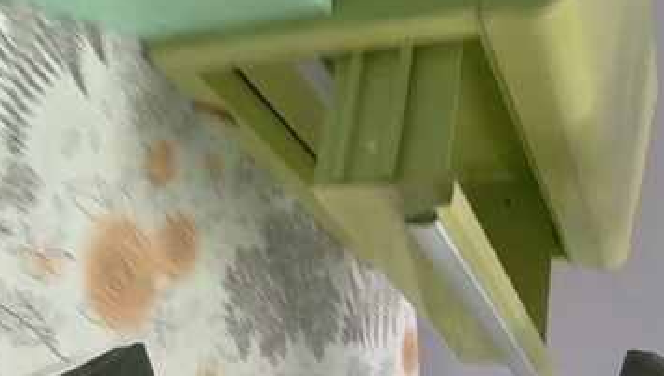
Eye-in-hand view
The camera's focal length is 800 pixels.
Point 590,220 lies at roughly 0.44 m from the camera.
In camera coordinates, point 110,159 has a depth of 0.33 m.
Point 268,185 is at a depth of 0.45 m.
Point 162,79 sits 0.37 m from the camera.
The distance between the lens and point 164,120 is 0.37 m.
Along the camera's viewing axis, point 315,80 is 0.36 m out.
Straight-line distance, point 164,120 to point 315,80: 0.07 m.
